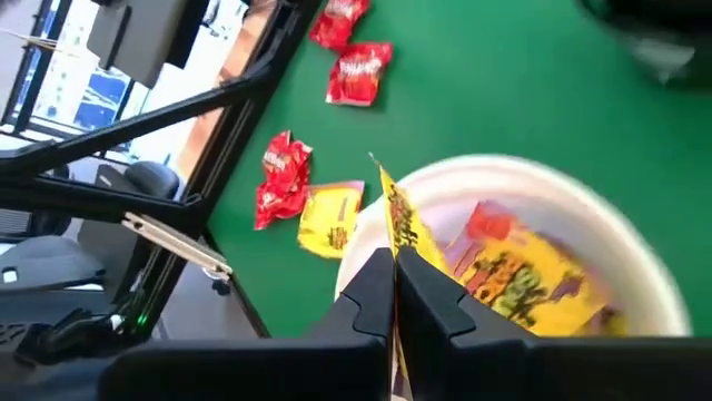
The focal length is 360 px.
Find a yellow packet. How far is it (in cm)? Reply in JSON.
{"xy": [327, 222], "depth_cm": 36.4}
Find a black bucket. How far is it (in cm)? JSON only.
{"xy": [661, 28], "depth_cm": 15.5}
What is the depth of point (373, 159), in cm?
35.7
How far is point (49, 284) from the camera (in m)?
1.13
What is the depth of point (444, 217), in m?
0.21
